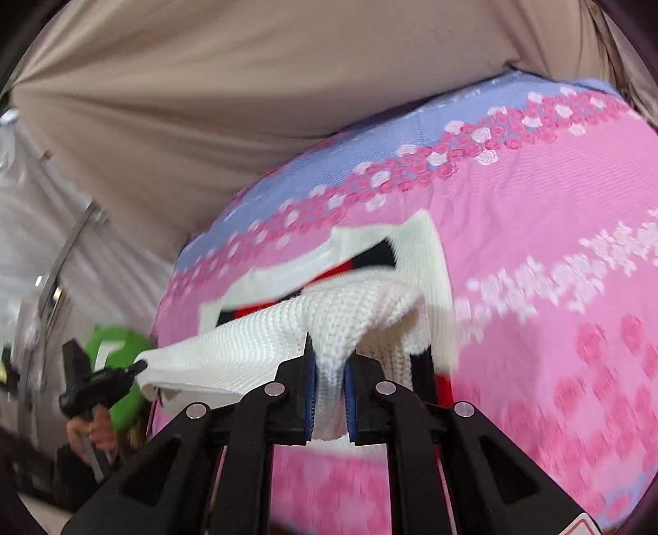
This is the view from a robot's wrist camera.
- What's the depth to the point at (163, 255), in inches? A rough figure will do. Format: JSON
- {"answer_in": 34}
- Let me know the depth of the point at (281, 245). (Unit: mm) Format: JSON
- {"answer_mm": 486}
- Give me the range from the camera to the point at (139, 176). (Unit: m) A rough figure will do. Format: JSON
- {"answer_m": 0.64}
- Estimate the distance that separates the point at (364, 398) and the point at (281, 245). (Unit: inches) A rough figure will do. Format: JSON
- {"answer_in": 17}
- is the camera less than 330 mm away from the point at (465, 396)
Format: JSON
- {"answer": true}
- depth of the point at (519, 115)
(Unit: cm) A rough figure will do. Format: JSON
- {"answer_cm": 28}
